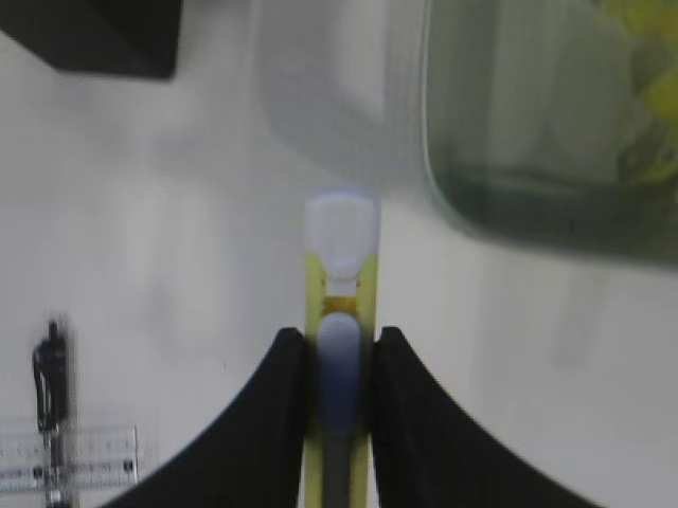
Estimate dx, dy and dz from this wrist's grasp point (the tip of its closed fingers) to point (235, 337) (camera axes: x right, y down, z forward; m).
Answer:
(-0.057, 0.032, 0.168)

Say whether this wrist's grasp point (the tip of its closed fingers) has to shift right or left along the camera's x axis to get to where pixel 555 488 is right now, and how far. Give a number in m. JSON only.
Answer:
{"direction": "right", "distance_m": 0.027}

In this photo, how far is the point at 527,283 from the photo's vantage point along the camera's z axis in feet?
0.92

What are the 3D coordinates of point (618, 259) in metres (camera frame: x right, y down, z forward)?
(0.148, 0.014, 0.279)

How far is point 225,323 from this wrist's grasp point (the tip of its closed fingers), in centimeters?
18.3

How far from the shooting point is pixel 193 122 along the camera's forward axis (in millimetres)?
304

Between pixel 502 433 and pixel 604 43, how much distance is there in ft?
0.72

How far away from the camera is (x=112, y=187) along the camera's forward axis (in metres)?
0.30

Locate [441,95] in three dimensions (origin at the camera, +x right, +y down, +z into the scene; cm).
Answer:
(5.7, -7.8, 29.4)

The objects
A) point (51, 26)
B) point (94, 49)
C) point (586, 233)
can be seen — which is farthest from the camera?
point (586, 233)

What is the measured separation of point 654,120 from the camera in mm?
283

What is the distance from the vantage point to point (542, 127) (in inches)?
11.39

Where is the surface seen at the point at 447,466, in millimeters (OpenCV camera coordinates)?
(14, 30, 67)

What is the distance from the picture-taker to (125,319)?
0.967ft

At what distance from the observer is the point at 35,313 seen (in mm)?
299

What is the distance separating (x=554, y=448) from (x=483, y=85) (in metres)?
0.20

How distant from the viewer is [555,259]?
0.28m

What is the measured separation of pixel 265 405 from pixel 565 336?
0.23 meters

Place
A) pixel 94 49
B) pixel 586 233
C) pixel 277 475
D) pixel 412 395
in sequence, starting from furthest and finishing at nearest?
1. pixel 586 233
2. pixel 94 49
3. pixel 412 395
4. pixel 277 475

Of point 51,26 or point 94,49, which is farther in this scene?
point 94,49

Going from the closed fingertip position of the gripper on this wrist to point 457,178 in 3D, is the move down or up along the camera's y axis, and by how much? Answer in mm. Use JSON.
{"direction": "up", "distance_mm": 56}

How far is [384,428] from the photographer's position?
96mm

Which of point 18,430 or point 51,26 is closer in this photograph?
point 51,26

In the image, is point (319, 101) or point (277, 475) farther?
point (319, 101)

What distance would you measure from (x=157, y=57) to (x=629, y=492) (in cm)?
33.0

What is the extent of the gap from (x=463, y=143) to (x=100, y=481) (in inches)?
10.72

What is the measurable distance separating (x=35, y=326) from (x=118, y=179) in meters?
0.10
